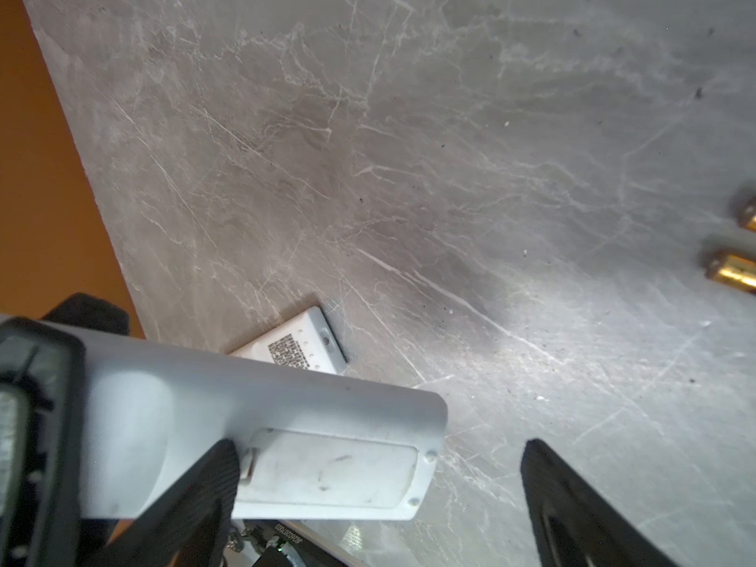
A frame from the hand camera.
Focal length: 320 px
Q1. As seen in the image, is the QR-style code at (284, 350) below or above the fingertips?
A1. In the image, the QR-style code at (284, 350) is above the fingertips.

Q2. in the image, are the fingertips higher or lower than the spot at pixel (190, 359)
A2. In the image, the fingertips appear lower than the spot at pixel (190, 359).

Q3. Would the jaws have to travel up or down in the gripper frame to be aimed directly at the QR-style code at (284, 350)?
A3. You'd move down.

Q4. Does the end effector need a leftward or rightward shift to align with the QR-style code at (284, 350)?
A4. My answer: left.

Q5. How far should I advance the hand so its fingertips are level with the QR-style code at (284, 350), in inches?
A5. 5.0 inches.

